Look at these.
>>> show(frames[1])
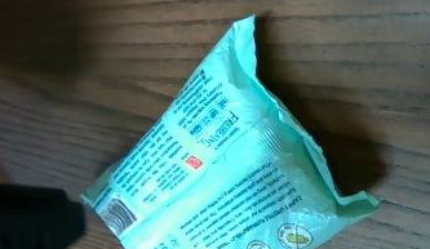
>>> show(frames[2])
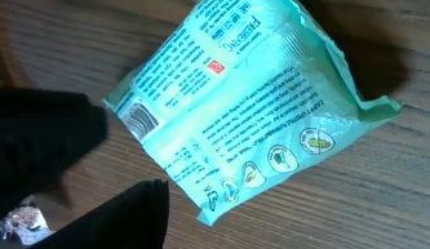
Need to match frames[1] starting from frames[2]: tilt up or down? Up.
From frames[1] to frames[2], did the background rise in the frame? Yes.
